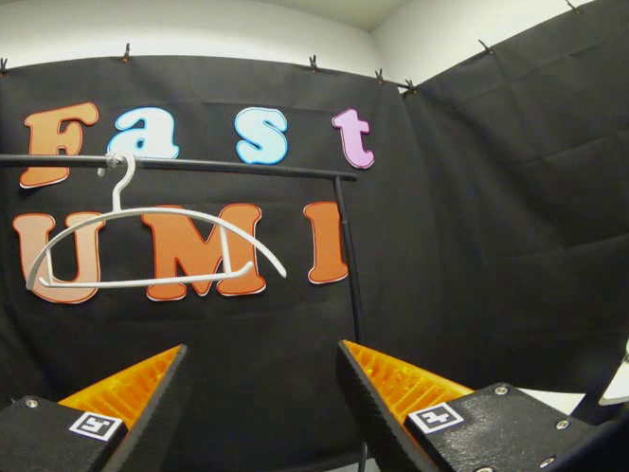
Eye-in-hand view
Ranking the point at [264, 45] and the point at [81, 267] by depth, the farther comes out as the point at [264, 45].
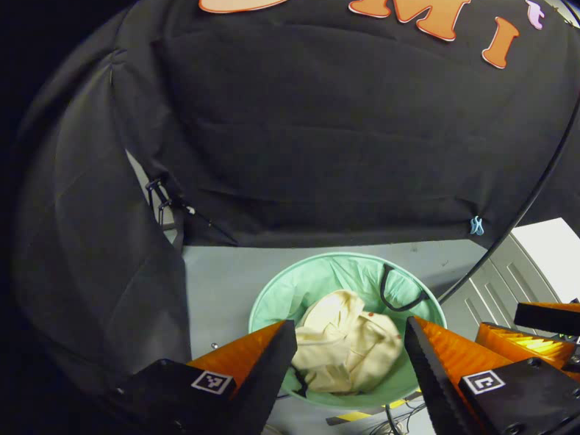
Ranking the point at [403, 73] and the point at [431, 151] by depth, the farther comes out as the point at [431, 151].
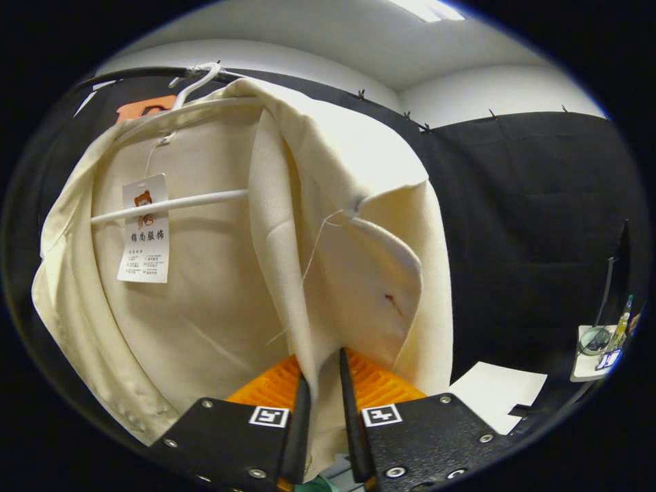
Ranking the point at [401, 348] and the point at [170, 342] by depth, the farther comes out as the point at [170, 342].
